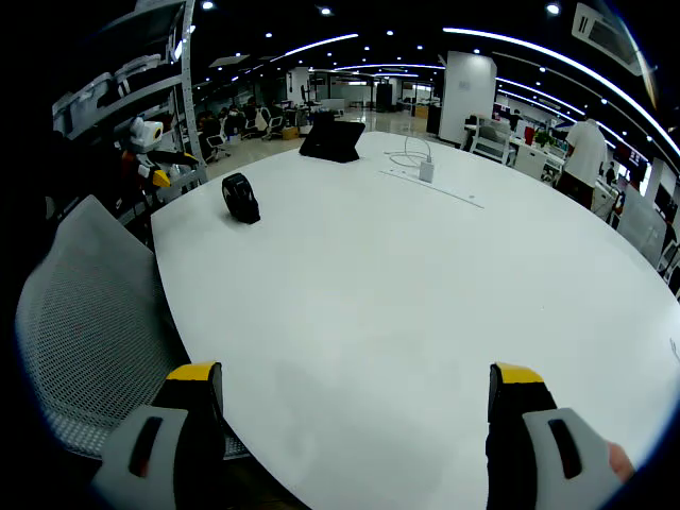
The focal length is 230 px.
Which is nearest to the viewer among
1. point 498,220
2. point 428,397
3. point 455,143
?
point 428,397

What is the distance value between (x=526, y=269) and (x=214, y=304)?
0.474m

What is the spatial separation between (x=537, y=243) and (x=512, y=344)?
277 mm

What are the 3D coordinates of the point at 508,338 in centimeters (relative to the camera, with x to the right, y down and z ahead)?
(18.9, 9.2, 20.8)

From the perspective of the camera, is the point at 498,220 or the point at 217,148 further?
the point at 217,148

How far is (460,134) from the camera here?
170.67 inches

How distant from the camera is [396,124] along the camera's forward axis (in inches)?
186.93

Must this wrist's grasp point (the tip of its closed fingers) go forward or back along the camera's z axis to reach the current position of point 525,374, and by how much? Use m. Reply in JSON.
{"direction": "back", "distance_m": 0.066}

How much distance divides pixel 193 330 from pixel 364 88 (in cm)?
713.2

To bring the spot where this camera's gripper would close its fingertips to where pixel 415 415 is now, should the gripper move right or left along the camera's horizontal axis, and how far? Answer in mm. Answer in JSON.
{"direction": "right", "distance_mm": 55}

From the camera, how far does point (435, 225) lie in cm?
37.8

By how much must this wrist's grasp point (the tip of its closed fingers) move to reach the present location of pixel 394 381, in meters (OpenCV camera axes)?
(0.039, 0.051, 0.061)

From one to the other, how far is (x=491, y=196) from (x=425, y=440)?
0.573 meters

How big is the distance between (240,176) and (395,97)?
22.396 feet

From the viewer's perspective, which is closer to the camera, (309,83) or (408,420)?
(408,420)

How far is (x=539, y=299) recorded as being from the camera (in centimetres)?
24.5

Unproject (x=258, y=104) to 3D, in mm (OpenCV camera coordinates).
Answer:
(-2488, -4321, 4788)

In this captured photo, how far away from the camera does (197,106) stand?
156.77 inches

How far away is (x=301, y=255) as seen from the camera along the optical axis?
12.70 inches

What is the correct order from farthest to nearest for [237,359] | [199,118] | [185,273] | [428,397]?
[199,118], [185,273], [237,359], [428,397]

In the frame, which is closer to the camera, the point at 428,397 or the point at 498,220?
the point at 428,397

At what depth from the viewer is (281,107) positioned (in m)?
4.336

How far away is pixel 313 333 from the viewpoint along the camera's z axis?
0.750 ft

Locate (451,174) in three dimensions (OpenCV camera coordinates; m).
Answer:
(0.305, -0.257, 0.591)

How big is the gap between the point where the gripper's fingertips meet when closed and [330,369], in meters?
0.086

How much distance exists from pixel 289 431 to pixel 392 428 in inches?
3.50

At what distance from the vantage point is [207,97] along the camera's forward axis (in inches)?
158.85
